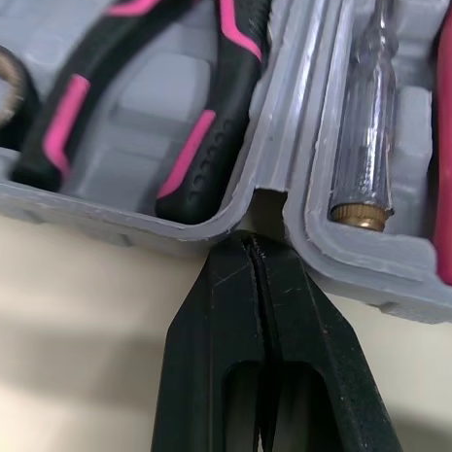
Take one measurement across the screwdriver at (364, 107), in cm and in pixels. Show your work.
Real size: about 1.5 cm
Endpoints: (344, 107), (394, 108)
Apparent size = sqrt((394 - 344)^2 + (108 - 107)^2) = 50 px
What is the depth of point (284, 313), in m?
0.063
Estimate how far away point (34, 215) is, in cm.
9.8
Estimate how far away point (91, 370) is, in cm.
9.1
